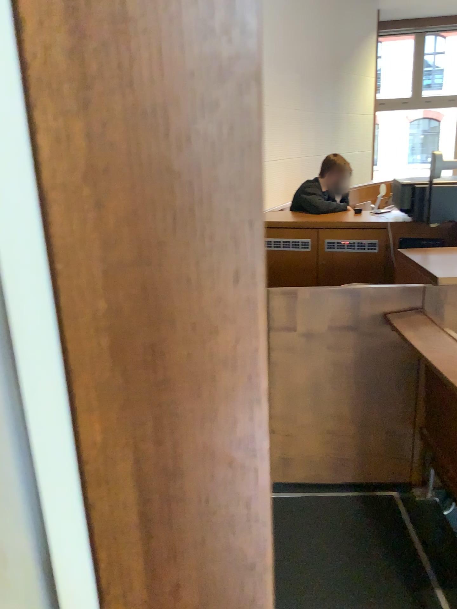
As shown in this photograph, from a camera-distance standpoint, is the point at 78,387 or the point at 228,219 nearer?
the point at 228,219

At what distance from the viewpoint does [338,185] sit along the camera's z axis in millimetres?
3844

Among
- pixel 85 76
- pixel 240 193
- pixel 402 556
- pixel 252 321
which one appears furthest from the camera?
pixel 402 556

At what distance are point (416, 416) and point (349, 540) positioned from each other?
0.53m

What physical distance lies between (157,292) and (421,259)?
2123 mm

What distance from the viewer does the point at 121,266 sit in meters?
0.26

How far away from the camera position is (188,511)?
31cm

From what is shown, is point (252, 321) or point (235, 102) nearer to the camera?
point (235, 102)

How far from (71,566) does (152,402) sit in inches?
5.5

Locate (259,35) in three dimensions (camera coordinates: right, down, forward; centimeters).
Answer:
(2, -13, 25)

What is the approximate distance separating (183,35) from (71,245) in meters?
0.11

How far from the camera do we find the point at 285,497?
6.78 feet

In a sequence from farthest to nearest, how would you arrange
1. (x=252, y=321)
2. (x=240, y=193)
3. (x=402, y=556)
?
(x=402, y=556) → (x=252, y=321) → (x=240, y=193)

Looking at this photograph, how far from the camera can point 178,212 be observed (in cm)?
25

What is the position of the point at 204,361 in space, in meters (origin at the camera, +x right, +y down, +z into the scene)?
(-0.01, 0.04, 0.28)

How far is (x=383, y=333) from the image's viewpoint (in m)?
1.92

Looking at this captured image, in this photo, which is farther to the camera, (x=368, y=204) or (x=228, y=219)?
(x=368, y=204)

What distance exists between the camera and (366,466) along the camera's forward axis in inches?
82.1

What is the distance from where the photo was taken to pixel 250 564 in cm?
33

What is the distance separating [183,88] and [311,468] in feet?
6.79

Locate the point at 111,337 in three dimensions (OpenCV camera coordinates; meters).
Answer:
(-0.06, 0.02, 0.27)

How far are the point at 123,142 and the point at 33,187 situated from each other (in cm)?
6

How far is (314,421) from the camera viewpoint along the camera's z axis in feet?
6.68
